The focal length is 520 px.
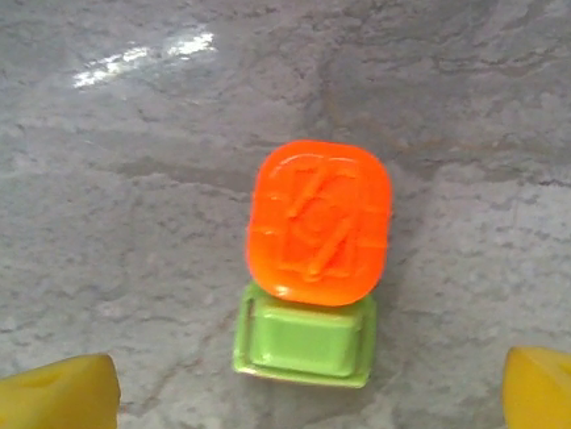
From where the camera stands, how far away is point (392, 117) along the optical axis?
125mm

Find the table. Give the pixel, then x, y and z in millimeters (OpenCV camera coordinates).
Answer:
(44, 159), at (-66, -15, 142)

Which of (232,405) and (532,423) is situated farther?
(232,405)

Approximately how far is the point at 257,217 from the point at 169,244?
4.6cm

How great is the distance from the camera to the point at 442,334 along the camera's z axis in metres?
0.12

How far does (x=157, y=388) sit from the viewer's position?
129mm

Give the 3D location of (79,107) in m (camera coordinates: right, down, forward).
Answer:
(-0.057, -0.030, 0.142)

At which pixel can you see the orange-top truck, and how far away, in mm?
(317, 225), 91 mm

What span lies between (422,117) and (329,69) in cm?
2.7

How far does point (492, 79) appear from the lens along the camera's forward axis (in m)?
0.12

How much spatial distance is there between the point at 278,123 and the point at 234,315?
0.05 m

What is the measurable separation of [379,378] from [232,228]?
0.05 meters

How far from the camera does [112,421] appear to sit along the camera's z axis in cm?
9.5

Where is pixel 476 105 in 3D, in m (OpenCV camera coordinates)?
(0.046, -0.026, 0.122)

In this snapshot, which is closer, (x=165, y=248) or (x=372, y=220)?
(x=372, y=220)

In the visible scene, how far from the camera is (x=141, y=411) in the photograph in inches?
5.08

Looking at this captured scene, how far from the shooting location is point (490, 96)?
122 mm

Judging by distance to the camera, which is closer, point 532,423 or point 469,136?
point 532,423

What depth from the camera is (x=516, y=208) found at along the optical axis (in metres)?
0.12
